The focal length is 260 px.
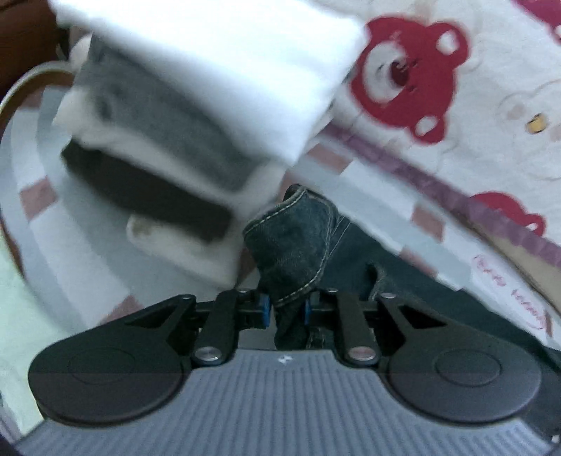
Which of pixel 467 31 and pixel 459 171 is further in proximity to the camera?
pixel 459 171

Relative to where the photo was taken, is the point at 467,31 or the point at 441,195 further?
the point at 441,195

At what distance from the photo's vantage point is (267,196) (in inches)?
8.00

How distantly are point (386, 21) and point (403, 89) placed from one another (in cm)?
13.0

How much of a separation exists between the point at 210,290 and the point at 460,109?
0.466 meters

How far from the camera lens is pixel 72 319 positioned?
6.77 inches

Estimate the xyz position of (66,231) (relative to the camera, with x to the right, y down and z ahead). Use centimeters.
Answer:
(-24.1, 1.2, 22.1)

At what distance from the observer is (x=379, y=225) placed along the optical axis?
35.9 centimetres

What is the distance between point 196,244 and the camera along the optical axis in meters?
0.228

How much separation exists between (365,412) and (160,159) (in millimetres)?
199

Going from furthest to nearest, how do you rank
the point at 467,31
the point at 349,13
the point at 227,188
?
1. the point at 349,13
2. the point at 467,31
3. the point at 227,188

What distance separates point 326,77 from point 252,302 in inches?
6.45

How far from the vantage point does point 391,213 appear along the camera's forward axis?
38.4cm

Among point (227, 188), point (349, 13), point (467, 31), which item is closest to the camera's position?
point (227, 188)

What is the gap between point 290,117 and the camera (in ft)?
0.475

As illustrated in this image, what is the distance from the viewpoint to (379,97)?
0.422m

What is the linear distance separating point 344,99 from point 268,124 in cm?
37.1

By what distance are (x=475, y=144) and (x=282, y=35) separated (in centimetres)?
39.6

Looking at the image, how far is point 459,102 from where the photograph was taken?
13.54 inches

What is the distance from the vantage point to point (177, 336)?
73mm

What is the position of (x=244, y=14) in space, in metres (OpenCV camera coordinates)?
(-0.029, -0.151, 0.149)

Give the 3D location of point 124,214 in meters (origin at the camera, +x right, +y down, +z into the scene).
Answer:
(-0.176, -0.008, 0.256)
